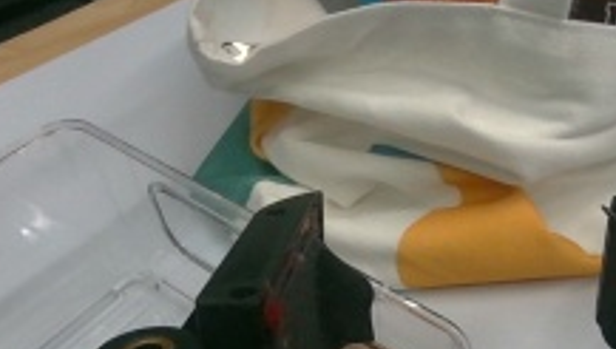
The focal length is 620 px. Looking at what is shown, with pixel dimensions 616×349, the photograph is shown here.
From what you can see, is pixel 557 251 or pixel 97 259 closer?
pixel 557 251

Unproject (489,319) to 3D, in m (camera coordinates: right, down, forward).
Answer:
(0.070, 0.056, 0.228)

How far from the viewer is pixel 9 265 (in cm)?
27.9

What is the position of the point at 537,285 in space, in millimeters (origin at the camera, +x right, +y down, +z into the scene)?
(93, 45, 237)

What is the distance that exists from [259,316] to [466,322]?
0.178 m

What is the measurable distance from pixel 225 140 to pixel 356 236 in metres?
0.100

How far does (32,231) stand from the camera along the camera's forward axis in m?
0.293

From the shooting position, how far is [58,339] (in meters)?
0.248

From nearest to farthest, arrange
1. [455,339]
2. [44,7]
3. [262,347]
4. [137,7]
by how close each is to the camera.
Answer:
1. [262,347]
2. [455,339]
3. [137,7]
4. [44,7]

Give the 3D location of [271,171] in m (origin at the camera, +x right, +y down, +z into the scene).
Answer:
(-0.014, -0.001, 0.266)

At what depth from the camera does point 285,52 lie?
0.714 ft

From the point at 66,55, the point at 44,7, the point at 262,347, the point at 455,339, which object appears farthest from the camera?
the point at 44,7

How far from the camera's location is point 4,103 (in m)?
0.371

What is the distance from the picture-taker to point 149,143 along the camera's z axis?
0.332 m

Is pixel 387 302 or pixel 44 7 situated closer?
pixel 387 302

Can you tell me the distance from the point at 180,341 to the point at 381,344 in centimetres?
9.4

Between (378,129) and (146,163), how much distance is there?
8.8cm

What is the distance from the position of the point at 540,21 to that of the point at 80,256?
0.208 metres

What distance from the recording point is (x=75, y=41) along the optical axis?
457 millimetres

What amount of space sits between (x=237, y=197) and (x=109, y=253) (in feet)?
0.206

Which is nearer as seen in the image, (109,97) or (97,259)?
(97,259)

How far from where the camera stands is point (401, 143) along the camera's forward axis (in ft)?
0.783

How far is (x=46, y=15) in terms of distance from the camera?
1812mm
